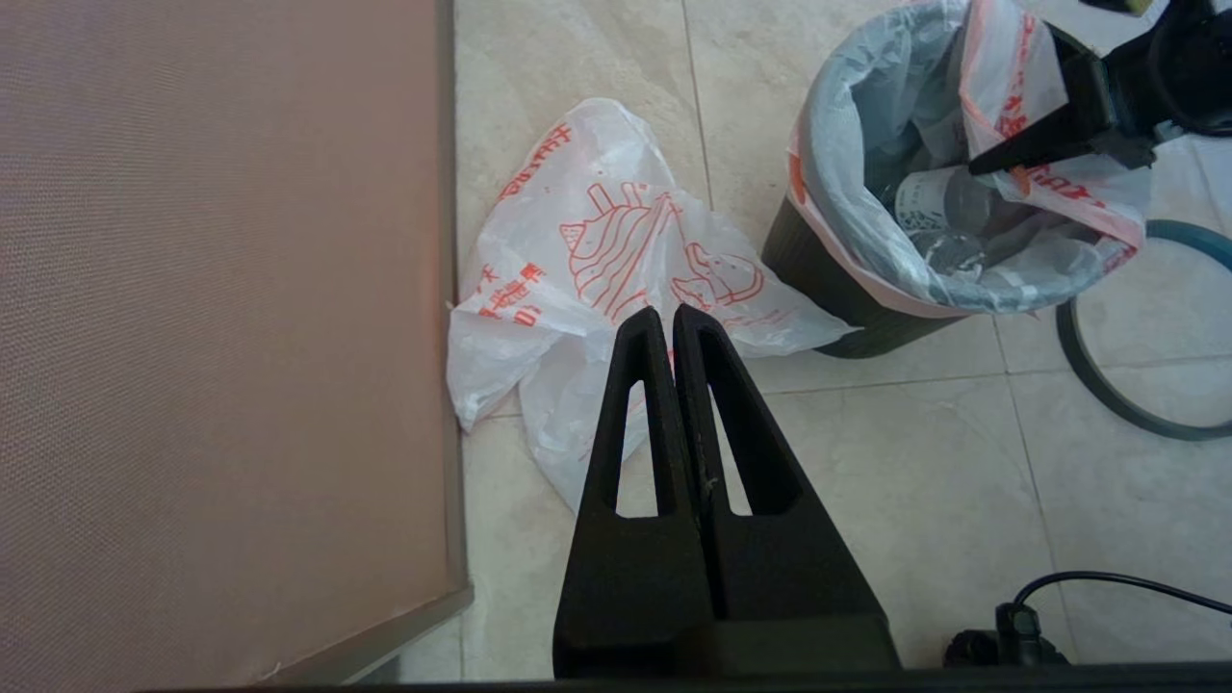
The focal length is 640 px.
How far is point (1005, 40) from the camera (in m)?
0.48
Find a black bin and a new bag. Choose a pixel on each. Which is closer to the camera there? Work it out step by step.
Black bin: pixel (818, 283), depth ≈ 56.5 cm
New bag: pixel (597, 260), depth ≈ 66.1 cm
Compare the depths: 56.5 < 66.1
Closer: black bin
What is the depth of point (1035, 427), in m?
0.69
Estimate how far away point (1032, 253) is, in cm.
46.2
